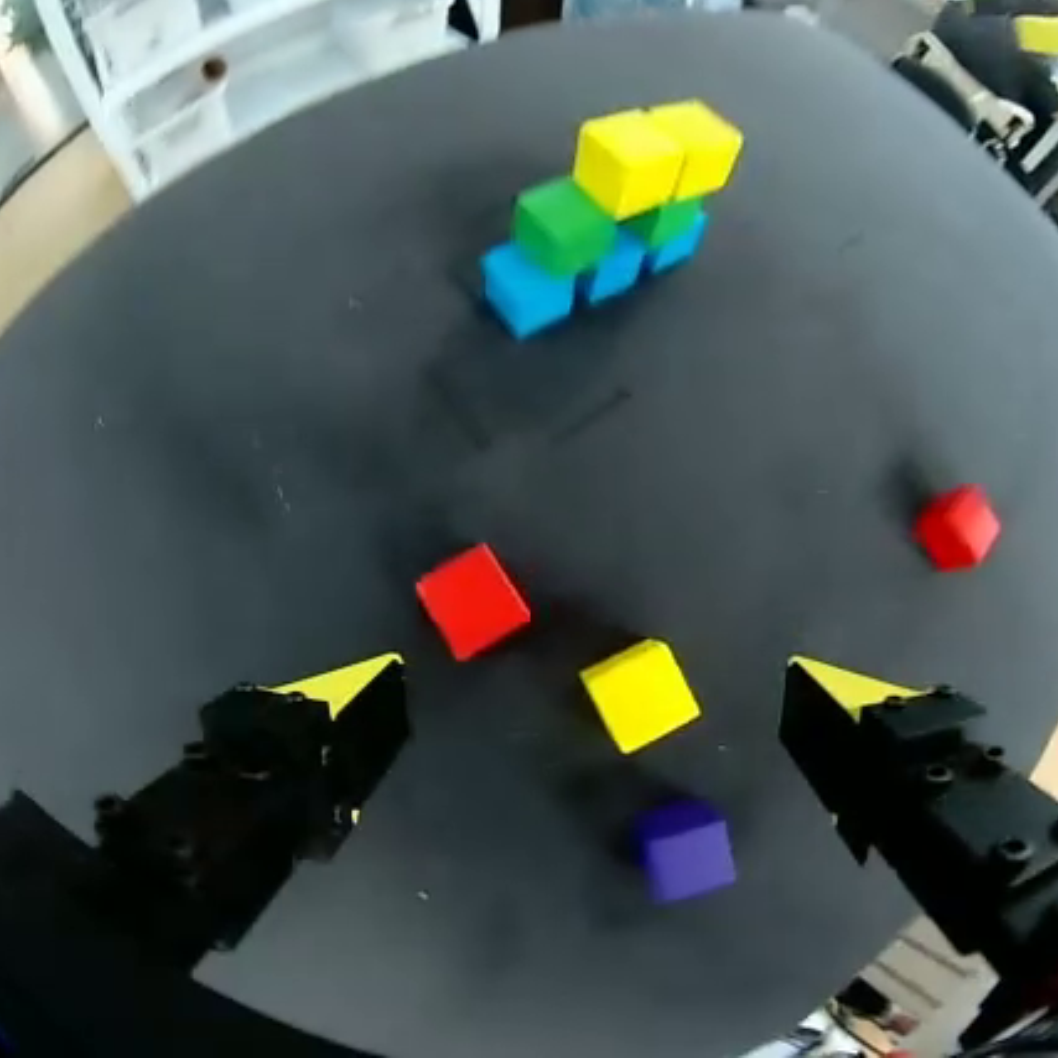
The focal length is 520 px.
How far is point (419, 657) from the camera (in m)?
0.185
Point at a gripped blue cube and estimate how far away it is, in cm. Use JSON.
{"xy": [529, 301], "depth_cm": 21.4}
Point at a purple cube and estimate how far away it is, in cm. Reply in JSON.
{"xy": [687, 861], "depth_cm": 14.5}
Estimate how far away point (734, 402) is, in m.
0.237
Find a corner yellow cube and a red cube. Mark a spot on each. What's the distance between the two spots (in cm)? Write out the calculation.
Corner yellow cube: at (709, 139), depth ~ 17.6 cm
Red cube: at (474, 600), depth ~ 16.7 cm
Difference in the image plane ~ 19.7 cm
Depth difference = 17.6 - 16.7 = 0.9 cm
Total distance = sqrt(difference in the image plane**2 + depth difference**2) = sqrt(19.7**2 + 0.9**2) = 19.7 cm
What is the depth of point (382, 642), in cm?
18.5
